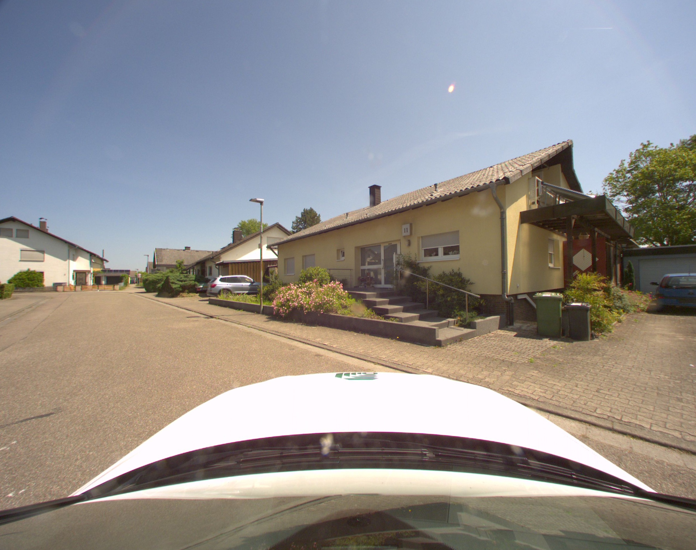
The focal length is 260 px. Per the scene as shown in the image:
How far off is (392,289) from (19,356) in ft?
30.3

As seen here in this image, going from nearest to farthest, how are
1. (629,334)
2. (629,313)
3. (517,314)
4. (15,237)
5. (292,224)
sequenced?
(629,334), (517,314), (629,313), (15,237), (292,224)

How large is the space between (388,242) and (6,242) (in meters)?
50.0

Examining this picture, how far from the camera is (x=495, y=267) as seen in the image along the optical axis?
7.87 m

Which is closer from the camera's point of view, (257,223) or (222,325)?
(222,325)

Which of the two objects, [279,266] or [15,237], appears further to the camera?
[15,237]

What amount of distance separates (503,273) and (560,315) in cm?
169

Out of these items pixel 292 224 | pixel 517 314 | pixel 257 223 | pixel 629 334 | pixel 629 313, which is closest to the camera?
pixel 629 334

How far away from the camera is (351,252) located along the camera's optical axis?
13.3 metres

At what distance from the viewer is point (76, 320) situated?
9635 millimetres

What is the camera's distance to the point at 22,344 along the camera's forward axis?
241 inches

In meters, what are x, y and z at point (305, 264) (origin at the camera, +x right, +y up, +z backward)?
(-3.12, 0.59, -17.29)

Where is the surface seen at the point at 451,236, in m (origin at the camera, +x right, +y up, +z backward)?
(3.48, 1.28, -9.17)

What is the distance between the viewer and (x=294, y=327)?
25.5 ft

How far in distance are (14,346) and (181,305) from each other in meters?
9.20

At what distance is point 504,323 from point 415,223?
4.65 metres

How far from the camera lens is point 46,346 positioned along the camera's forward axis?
19.3ft

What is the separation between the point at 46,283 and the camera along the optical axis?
34791mm

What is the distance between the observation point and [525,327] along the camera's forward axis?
7.40m

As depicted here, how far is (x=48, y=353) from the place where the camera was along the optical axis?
5.38 m

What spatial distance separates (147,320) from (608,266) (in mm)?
18160

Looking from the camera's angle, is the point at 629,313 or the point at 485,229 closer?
the point at 485,229

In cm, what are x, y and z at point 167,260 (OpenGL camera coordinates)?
(-3235, 219, -4545)
